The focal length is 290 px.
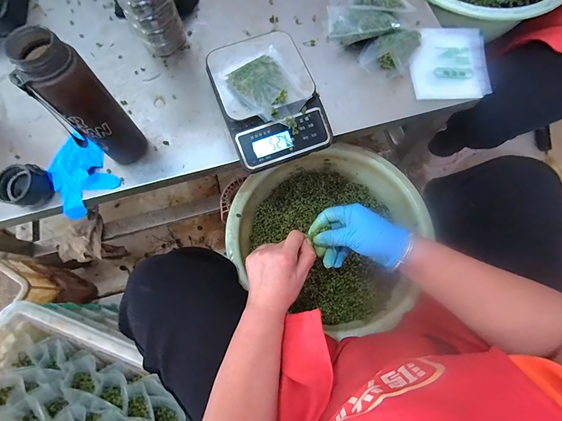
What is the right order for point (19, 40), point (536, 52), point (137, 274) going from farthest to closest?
1. point (536, 52)
2. point (137, 274)
3. point (19, 40)

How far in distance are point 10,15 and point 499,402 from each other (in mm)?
912

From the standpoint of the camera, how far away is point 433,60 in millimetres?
519

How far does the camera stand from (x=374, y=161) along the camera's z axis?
59.5 cm

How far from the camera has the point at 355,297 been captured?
0.557 m

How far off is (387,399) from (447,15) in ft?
2.232

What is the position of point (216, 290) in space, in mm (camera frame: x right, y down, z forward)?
(-99, 124, 452)

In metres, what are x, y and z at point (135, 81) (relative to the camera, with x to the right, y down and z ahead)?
(-0.261, -0.232, 0.526)

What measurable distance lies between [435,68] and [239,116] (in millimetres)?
362

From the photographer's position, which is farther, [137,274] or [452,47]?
[452,47]

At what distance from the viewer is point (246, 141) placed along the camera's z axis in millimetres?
453

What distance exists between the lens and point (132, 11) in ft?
1.509

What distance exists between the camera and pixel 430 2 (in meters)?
0.563

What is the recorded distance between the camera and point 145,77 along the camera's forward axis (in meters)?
0.527

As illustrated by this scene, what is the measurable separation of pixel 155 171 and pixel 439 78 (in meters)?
0.510

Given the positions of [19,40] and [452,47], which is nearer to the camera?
[19,40]

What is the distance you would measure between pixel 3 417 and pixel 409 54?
918 mm

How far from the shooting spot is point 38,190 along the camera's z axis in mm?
451

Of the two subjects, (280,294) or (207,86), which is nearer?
(280,294)

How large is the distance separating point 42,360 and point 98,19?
65.7cm

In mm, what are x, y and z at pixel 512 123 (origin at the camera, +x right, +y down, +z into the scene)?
(563, -211, 712)

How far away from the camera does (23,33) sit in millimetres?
297

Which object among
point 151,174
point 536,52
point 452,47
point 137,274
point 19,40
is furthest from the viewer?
point 536,52
